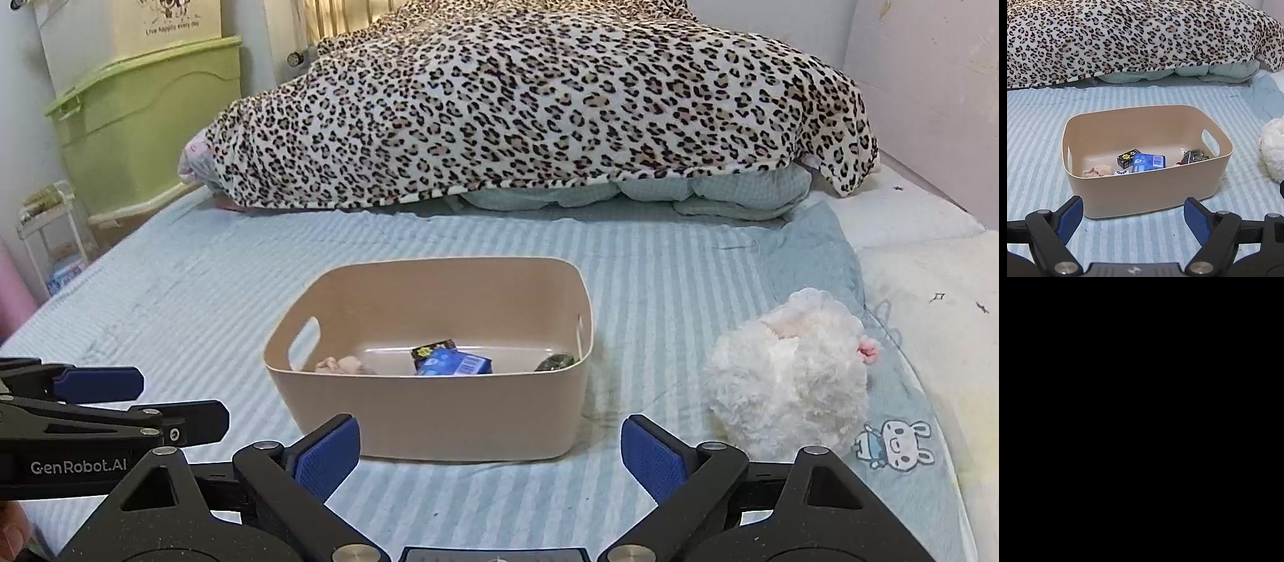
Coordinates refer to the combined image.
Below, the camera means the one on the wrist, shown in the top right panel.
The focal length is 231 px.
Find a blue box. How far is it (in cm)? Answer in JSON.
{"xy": [1149, 161], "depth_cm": 47.0}
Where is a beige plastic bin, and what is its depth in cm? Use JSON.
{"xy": [1143, 191], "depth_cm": 35.5}
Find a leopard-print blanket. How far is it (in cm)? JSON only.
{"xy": [1109, 27], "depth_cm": 71.4}
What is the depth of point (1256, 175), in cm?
47.4
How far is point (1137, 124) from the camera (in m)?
0.517
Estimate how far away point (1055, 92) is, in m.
0.784
